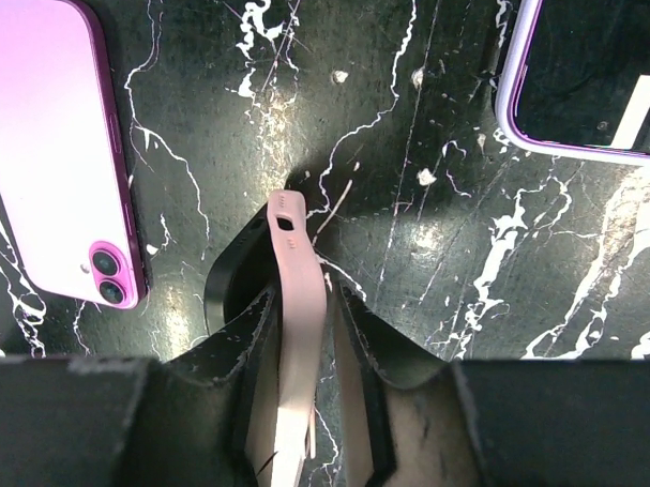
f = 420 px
Which way to the purple phone at pixel column 36, row 69 from the tool tip, left or right?
[a] left
[b] right
-> a
How far back from the lens is the purple phone at pixel column 36, row 69?
[a] 0.170 meters
[b] 0.290 meters
[c] 0.058 meters
[d] 0.100 meters
-> a
